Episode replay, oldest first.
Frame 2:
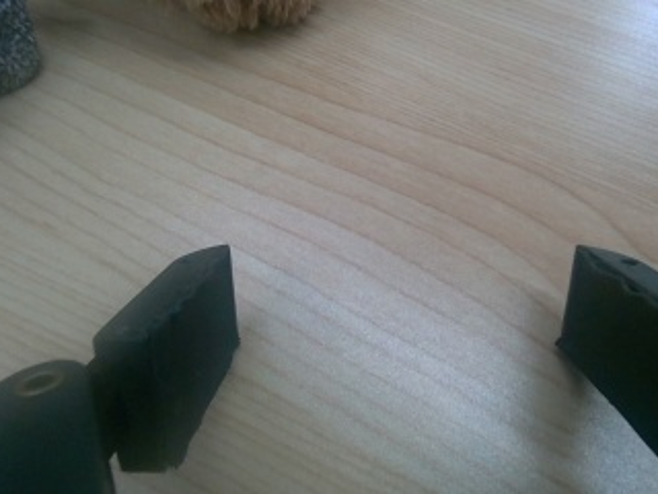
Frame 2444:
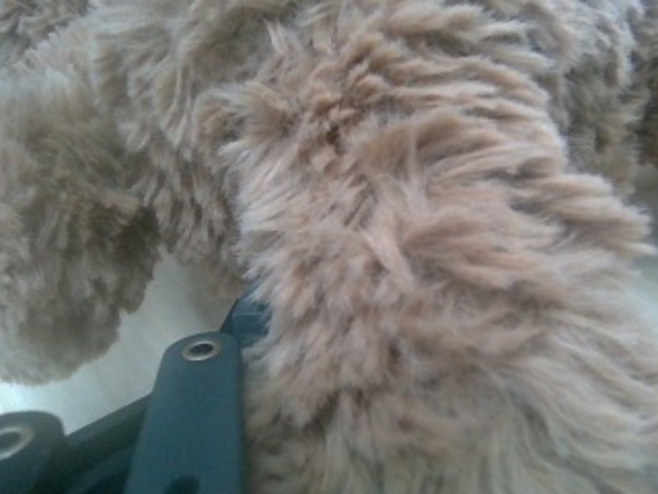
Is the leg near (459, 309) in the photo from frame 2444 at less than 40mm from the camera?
No.
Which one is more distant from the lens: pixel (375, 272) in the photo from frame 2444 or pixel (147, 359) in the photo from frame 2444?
Pixel (147, 359) in the photo from frame 2444 is farther.
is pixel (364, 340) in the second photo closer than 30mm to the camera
No.
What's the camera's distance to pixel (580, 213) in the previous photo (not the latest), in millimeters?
Looks like 116mm.
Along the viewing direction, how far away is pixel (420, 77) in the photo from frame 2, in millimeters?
145mm.
